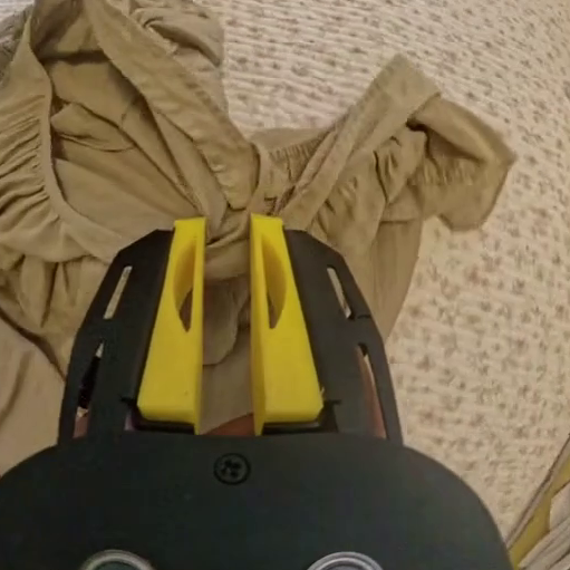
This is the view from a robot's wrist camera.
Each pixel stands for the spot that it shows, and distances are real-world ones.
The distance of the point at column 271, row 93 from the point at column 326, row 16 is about 12 cm.
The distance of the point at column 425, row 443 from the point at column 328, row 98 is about 34 cm.
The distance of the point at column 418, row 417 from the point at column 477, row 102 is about 32 cm.
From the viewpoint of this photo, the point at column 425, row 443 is 28 cm away.
